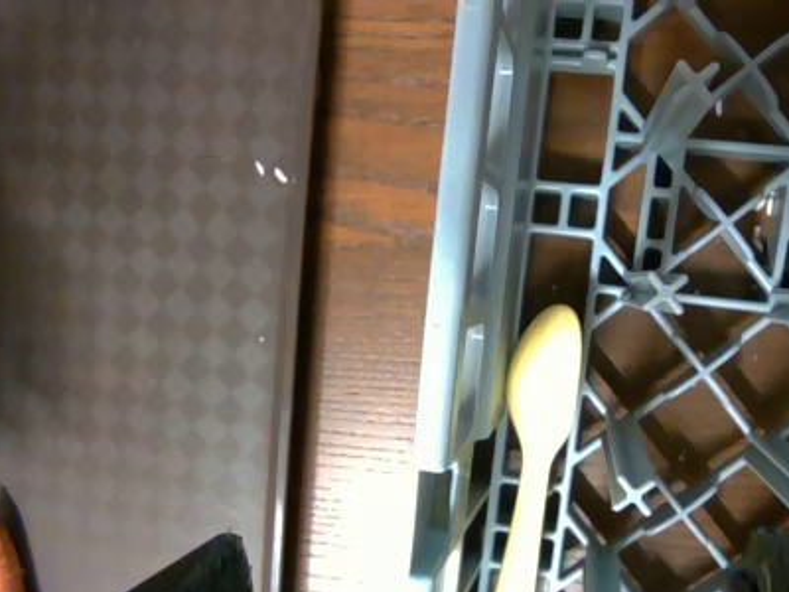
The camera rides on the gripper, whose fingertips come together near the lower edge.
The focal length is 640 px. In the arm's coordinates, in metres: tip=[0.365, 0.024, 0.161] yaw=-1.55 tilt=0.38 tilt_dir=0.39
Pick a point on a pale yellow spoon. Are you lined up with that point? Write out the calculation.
Pale yellow spoon: at (543, 377)
Where the gripper would land: (538, 423)
Error right in the picture ≈ 0.002 m
Error up in the picture ≈ 0.016 m
Picture right, in the arm's axes = (cos(yaw), sin(yaw)) = (cos(-1.55), sin(-1.55)) = (0.021, -1.000)
Picture up, in the arm's axes = (-sin(yaw), cos(yaw)) = (1.000, 0.021)
Move = error right × picture right + error up × picture up = 0.002 × (0.021, -1.000) + 0.016 × (1.000, 0.021) = (0.016, -0.002) m
New position = tip + move = (0.365, 0.024) + (0.016, -0.002) = (0.381, 0.022) m
Distance to move = √(0.016² + (-0.002)²) = 0.016 m
Lined up (within 0.02 m)? 0.016 < 0.02, so yes
